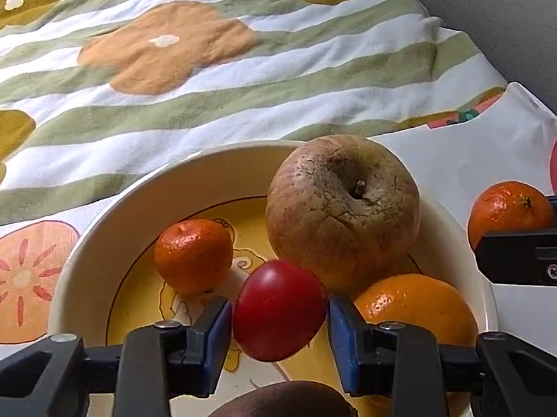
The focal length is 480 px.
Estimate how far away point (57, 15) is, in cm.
81.7
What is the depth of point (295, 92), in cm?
63.5
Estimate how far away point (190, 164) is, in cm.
25.1
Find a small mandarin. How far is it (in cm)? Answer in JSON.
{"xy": [192, 255], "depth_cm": 21.2}
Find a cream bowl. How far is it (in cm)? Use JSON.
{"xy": [78, 267], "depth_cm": 20.8}
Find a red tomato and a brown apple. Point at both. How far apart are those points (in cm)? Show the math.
Red tomato: pixel (280, 309), depth ≈ 13.8 cm
Brown apple: pixel (344, 207), depth ≈ 19.1 cm
Difference across the image ≈ 3.9 cm
Depth difference = 19.1 - 13.8 = 5.3 cm
Total distance = √(difference across the image² + depth difference²) = √(3.9² + 5.3²) = 6.6 cm
